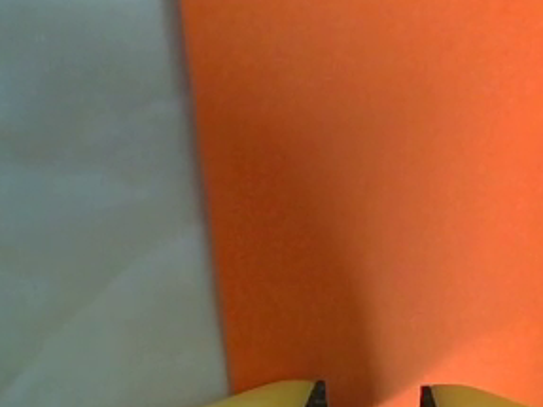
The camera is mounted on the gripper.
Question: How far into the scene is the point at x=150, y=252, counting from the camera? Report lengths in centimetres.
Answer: 8.1 centimetres or so.

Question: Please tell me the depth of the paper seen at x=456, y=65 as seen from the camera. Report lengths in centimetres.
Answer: Estimated at 9.2 centimetres.

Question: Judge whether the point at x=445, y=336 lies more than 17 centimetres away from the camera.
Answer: no

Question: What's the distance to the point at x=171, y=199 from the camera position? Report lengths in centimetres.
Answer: It's roughly 8.1 centimetres from the lens.

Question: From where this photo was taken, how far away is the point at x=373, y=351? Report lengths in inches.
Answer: That's 3.9 inches.

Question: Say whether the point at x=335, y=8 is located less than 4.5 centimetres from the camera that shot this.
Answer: no

